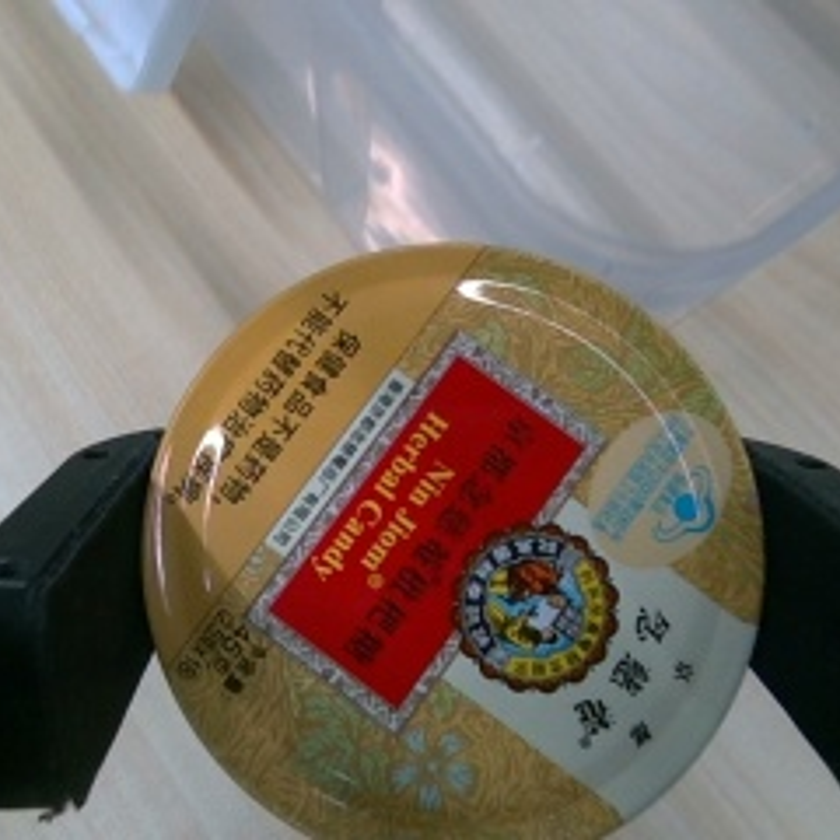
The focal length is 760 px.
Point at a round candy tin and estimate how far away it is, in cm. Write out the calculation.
Pixel: (453, 516)
Endpoints: (148, 540), (761, 540)
Size in pixels = 761 - 148 = 613 px
True size ≈ 5.9 cm
Distance = focal length × true size / size in pixels = 760 × 5.9 / 613 = 7.3 cm
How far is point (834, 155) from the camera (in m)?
0.254
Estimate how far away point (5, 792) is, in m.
0.066
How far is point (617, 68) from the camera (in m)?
0.260
